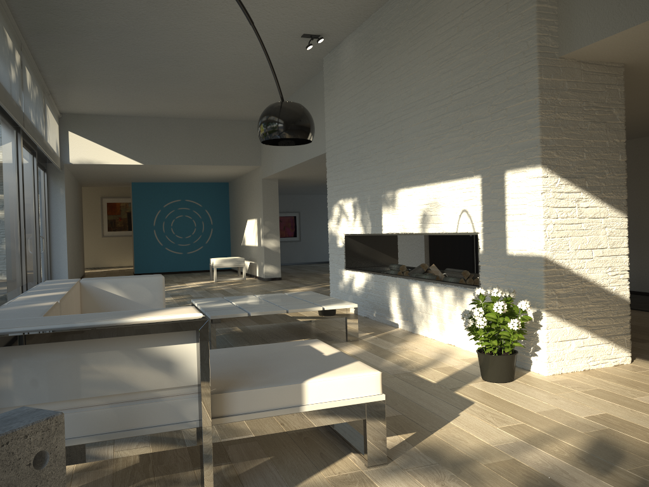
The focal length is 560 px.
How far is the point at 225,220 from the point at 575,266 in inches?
440

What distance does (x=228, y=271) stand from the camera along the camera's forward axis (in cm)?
1396

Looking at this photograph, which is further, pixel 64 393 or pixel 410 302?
pixel 410 302

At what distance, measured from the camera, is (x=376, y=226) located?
562cm

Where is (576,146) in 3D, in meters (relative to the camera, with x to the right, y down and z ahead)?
(1.58, -0.56, 3.52)

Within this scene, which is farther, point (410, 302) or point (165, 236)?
point (165, 236)

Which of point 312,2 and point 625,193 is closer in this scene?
point 625,193

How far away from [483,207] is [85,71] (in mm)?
5583

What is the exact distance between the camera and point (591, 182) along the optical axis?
356cm

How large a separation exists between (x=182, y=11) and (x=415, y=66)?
2305mm

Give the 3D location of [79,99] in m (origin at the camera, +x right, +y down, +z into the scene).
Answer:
(-3.76, -2.09, 8.63)

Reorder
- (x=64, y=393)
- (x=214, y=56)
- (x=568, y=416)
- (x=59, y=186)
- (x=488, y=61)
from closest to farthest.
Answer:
1. (x=64, y=393)
2. (x=568, y=416)
3. (x=488, y=61)
4. (x=214, y=56)
5. (x=59, y=186)

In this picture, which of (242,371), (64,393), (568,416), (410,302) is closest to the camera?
(64,393)

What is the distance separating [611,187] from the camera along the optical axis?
3607mm

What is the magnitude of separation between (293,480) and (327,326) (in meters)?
3.36

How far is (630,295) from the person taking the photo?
22.7ft

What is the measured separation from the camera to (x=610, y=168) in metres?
3.61

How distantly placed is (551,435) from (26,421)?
2.08 metres

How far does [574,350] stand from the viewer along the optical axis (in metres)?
3.50

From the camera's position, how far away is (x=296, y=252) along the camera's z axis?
1568 cm

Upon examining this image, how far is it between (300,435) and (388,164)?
130 inches

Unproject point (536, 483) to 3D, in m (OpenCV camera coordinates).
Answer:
(0.76, 0.89, 2.01)

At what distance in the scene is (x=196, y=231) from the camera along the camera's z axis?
13674 mm
